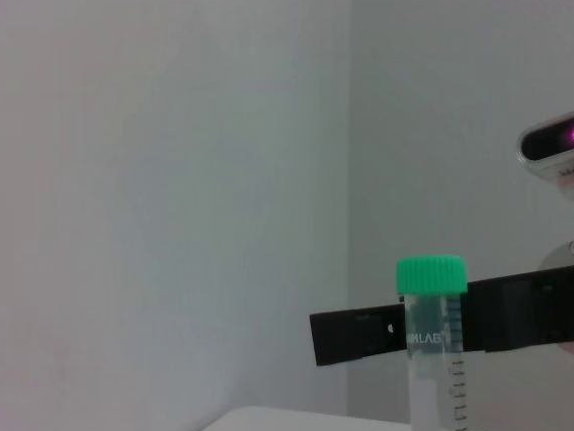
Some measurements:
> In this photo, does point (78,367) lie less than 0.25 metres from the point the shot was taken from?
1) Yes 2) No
2
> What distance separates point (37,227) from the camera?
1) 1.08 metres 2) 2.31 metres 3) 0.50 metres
3
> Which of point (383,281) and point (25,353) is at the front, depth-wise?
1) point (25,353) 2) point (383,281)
1
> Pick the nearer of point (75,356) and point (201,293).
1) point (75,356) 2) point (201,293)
1
